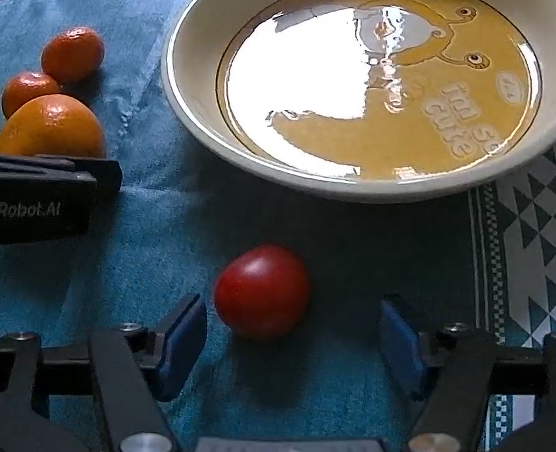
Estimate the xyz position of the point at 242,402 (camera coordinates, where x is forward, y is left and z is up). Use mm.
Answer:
(161, 12, -61)

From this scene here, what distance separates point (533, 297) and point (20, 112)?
8.97 inches

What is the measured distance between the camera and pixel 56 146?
190 millimetres

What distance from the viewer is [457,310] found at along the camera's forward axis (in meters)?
0.17

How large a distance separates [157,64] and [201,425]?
201 millimetres

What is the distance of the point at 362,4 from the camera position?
0.850 feet

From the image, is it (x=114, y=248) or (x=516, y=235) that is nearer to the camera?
(x=516, y=235)

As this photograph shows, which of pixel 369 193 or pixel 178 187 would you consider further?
pixel 178 187

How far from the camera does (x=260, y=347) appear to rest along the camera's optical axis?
0.17 meters

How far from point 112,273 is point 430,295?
0.13 meters

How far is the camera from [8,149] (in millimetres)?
190

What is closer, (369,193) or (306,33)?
(369,193)

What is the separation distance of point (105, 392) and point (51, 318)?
0.440 feet

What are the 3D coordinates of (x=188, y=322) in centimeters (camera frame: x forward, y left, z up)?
(11.7, 2.2, -2.3)

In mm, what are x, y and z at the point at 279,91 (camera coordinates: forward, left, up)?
(232, -1, 65)

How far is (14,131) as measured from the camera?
192 mm

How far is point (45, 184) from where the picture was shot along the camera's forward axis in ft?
0.43

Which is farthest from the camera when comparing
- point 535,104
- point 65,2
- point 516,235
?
point 65,2

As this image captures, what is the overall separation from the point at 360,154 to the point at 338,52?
6.9 cm

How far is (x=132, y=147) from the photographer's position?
232mm

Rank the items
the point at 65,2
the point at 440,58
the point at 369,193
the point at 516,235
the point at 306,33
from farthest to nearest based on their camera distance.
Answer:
the point at 65,2 > the point at 306,33 > the point at 440,58 > the point at 516,235 > the point at 369,193

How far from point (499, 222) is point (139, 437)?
16.1 centimetres

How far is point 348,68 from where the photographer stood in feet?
0.76
